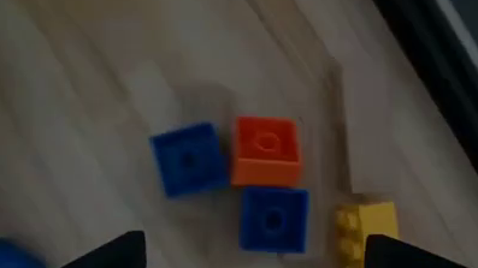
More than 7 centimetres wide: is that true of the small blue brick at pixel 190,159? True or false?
False.
